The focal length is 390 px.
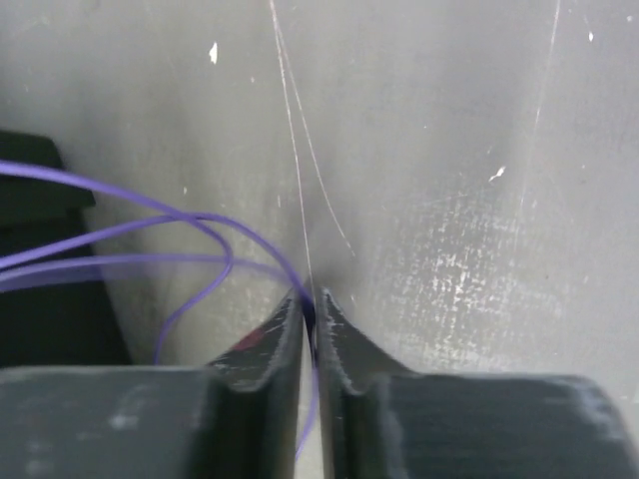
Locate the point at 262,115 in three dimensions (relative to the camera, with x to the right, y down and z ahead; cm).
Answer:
(-2.1, -4.8, 14.6)

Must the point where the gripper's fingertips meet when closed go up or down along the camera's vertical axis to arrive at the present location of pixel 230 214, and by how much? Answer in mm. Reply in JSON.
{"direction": "up", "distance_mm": 31}

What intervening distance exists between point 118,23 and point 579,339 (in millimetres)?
214

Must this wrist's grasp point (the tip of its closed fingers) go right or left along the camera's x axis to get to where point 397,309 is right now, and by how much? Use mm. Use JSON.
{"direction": "right", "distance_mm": 35}

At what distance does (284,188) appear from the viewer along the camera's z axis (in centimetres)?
15.0

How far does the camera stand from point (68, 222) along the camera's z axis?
150 mm

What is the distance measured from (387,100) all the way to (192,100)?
0.240 ft

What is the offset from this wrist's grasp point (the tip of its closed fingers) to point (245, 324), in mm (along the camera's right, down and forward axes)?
(-26, 13, 10)

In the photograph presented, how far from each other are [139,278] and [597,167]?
181mm

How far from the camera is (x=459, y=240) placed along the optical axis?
148 millimetres

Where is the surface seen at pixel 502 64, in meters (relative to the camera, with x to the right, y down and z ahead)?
(0.065, -0.064, 0.138)

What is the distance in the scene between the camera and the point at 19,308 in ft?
0.412

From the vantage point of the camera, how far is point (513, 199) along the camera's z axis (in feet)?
0.474

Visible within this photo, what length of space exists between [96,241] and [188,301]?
1.76 inches

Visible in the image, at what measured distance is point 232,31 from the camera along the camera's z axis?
0.142 m

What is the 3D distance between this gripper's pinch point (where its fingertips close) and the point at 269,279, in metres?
0.018

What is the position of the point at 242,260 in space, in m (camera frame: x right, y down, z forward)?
(-0.031, 0.007, 0.155)

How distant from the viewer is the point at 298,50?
0.142 m

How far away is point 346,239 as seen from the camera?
15.1 cm

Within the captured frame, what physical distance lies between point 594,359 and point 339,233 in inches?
4.39

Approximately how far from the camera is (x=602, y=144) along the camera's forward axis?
0.140m

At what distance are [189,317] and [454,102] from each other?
0.132 metres
